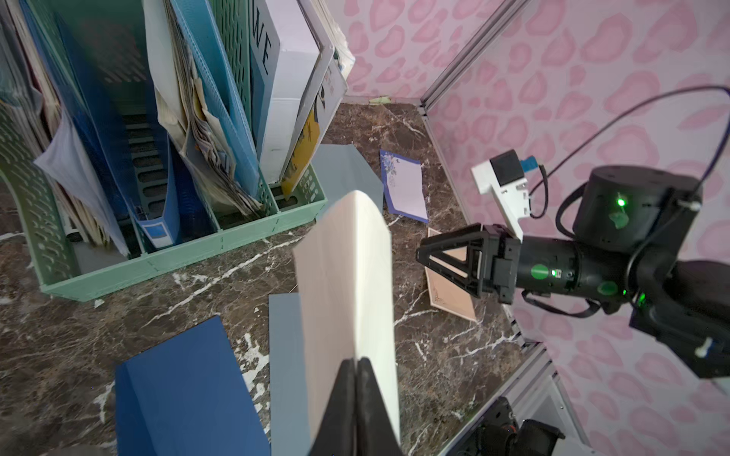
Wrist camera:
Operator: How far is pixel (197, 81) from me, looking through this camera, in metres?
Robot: Approximately 0.221 m.
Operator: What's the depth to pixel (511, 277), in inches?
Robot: 10.0 in, roughly.
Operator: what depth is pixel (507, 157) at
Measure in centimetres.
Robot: 25.8 cm, roughly.
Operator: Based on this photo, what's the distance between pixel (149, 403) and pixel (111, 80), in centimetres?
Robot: I get 40.6 cm.
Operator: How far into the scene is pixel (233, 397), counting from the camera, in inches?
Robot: Pixel (233, 397) sits about 14.0 in away.
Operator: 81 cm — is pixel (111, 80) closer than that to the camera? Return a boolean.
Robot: True
